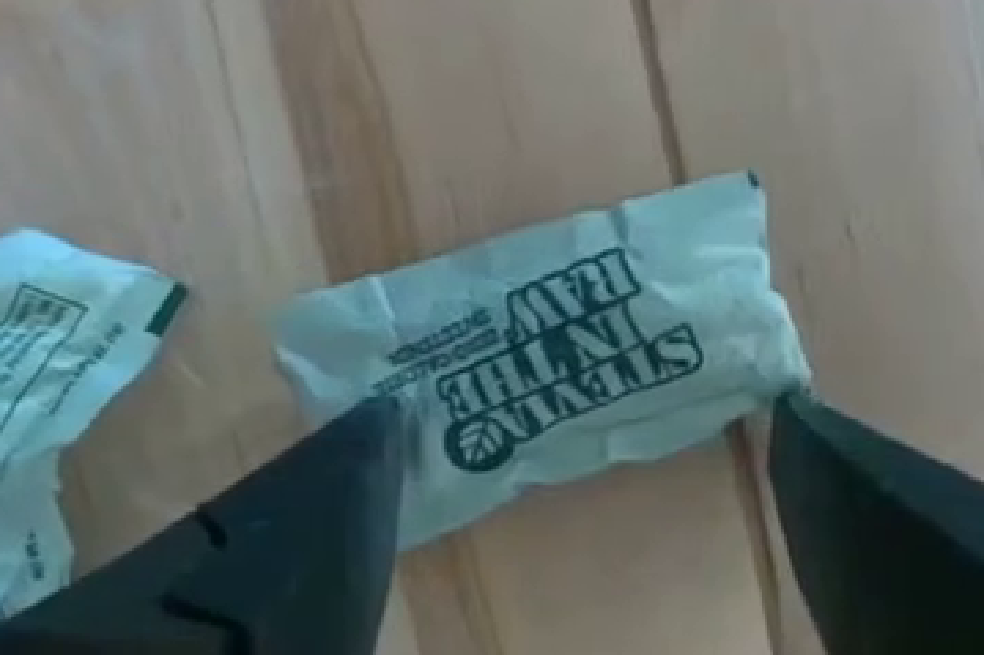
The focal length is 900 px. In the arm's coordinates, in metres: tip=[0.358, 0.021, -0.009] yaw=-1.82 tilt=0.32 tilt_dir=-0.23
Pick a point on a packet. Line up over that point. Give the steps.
Packet: pixel (722, 275)
Where the gripper would land: (608, 448)
Error right in the image ≈ 0.012 m
Error up in the image ≈ 0.022 m
Image right, in the arm's axes = (cos(yaw), sin(yaw)) = (cos(-1.82), sin(-1.82)) = (-0.247, -0.969)
Image up, in the arm's axes = (-sin(yaw), cos(yaw)) = (0.969, -0.247)
Move = error right × image right + error up × image up = 0.012 × (-0.247, -0.969) + 0.022 × (0.969, -0.247) = (0.018, -0.017) m
Goal = tip + move = (0.358, 0.021) + (0.018, -0.017) = (0.376, 0.004) m
Length of the move = √(0.018² + (-0.017)²) = 0.025 m
Lined up before the move (within 0.02 m)? 0.025 ≥ 0.02, so no
